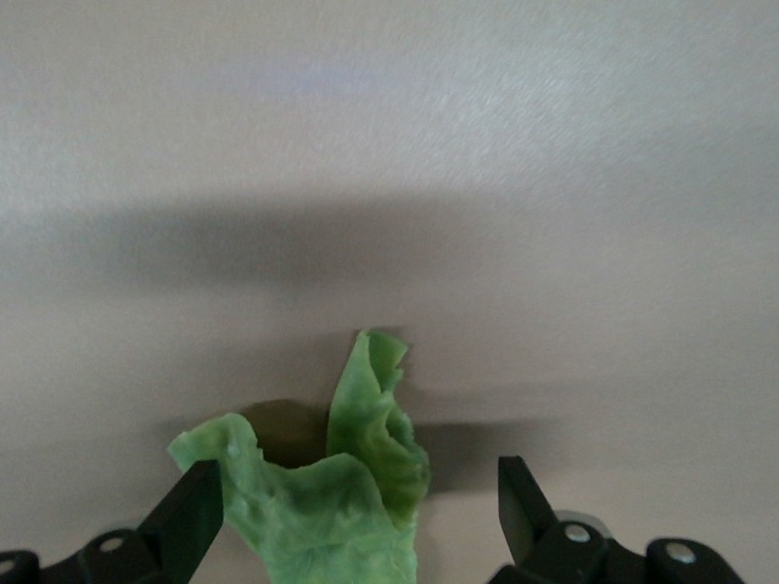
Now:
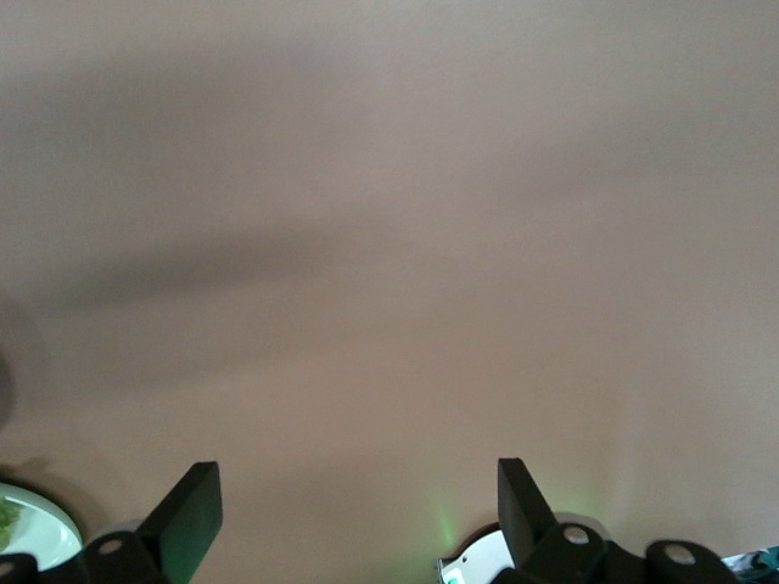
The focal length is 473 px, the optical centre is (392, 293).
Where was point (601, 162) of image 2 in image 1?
[591, 395]
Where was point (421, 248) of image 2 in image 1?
hidden
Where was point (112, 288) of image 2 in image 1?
out of view
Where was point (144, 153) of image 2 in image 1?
out of view
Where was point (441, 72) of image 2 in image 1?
[196, 185]
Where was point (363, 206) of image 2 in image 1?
[60, 438]
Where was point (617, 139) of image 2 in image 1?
[625, 348]
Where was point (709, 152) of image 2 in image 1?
out of view
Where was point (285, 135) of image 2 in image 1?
out of view
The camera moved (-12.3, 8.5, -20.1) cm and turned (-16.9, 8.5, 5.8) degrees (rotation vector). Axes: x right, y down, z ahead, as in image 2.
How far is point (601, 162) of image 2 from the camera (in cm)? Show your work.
Match in image 1: (591, 395)
Lens distortion: small
Corrected for the turn = (591, 395) rotated by (16.9, -8.5, -5.8) degrees = (512, 236)
Disparity in x = 512 − 601 = -89 px
Pixels from centre = 512 − 392 = 120 px
Depth = (focal length × move right − pixels from centre × move ahead) ÷ disparity = (473 × (-12.3) − 120 × (-20.1)) ÷ (-89) = (-5817.9 − (-2412)) ÷ (-89) = -3405.9 ÷ (-89) = 38.3 cm
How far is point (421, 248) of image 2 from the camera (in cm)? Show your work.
Match in image 1: hidden, so can't triangulate
Depth ≈ 39.2 cm
